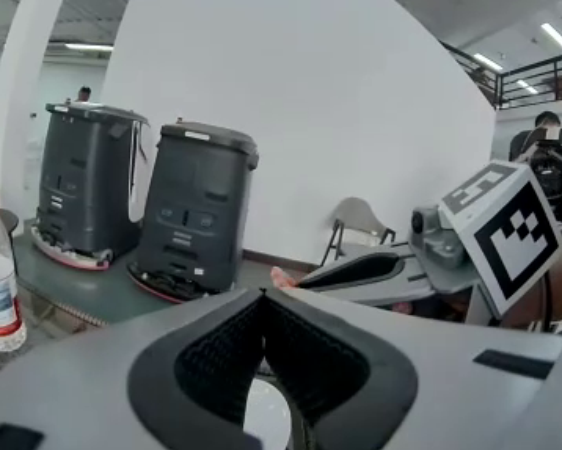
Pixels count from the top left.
Going straight from the surface at (51, 286) to the surface at (142, 215) covers 0.8 m.
The distance separating the surface at (385, 210) and the surface at (126, 90) is roughly 2.6 m.
Seen from the camera, the surface at (187, 193) lies at a depth of 1.2 m.
